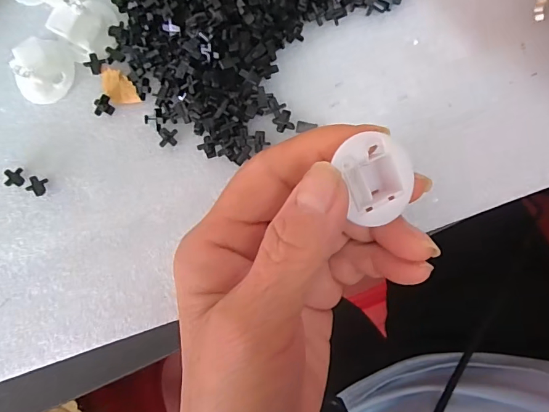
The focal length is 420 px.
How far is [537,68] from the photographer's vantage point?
18.3 centimetres

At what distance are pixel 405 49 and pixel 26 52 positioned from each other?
18.2 cm

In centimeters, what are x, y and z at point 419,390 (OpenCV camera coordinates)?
(10.1, 12.8, 28.5)

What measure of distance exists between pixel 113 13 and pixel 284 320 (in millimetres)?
182

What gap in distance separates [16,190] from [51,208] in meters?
0.019

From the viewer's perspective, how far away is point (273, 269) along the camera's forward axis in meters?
0.130

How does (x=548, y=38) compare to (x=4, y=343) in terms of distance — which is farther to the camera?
(x=4, y=343)

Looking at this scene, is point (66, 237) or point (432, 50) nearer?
point (432, 50)

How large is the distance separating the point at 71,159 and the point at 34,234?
0.138 feet

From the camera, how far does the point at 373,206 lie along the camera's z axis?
0.489ft

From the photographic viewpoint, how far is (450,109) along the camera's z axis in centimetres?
18.9

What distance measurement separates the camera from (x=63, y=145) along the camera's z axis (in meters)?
0.221

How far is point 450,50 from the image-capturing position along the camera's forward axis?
19.1 cm

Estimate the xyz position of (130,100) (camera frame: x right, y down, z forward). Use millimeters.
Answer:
(-72, -53, 214)

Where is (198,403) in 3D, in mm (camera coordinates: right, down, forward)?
(-26, 68, 146)

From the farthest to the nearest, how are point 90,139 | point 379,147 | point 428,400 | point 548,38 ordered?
1. point 428,400
2. point 90,139
3. point 548,38
4. point 379,147

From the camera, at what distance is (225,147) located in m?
0.203

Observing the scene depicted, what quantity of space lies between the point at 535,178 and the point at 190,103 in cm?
16.2

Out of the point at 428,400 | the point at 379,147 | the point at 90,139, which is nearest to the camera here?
the point at 379,147

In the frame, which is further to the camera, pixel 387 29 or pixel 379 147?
pixel 387 29

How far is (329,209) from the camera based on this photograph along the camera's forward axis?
0.134m

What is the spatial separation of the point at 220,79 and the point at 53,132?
94 millimetres

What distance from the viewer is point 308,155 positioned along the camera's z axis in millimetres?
153
